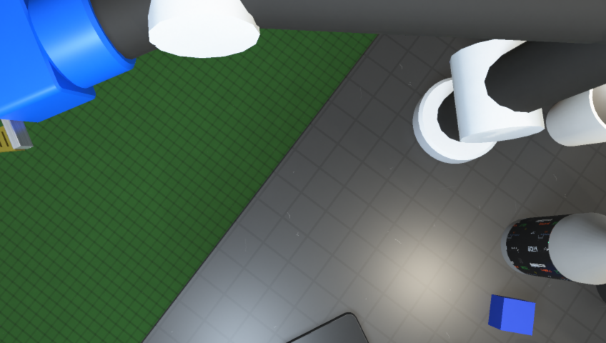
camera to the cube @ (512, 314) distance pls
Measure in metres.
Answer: 0.555 m
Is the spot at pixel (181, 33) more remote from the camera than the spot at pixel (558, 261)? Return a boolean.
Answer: false
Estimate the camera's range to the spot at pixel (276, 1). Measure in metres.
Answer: 0.324 m
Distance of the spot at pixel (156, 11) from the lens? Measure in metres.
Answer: 0.324 m
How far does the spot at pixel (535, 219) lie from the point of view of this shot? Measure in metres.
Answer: 0.555 m
